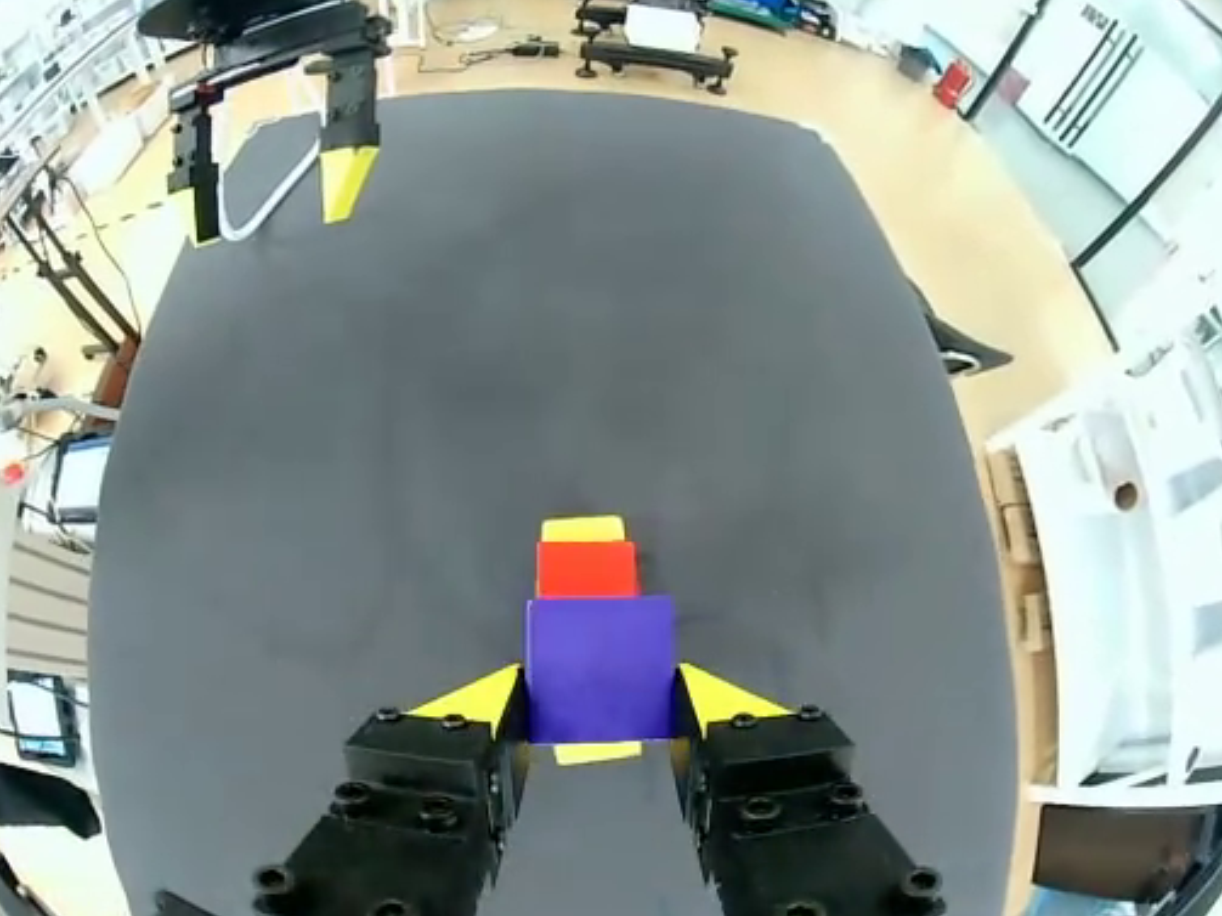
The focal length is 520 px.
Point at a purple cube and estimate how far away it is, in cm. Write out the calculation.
Location: (598, 659)
Endpoints: (525, 669), (674, 669)
Apparent span = 674 - 525 = 149 px
Real span ≈ 3.3 cm
Distance from the camera = focal length * real span / apparent span = 520 * 3.3 / 149 = 11.5 cm
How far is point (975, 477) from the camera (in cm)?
33.5
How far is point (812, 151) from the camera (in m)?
0.45
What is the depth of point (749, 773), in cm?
7.3
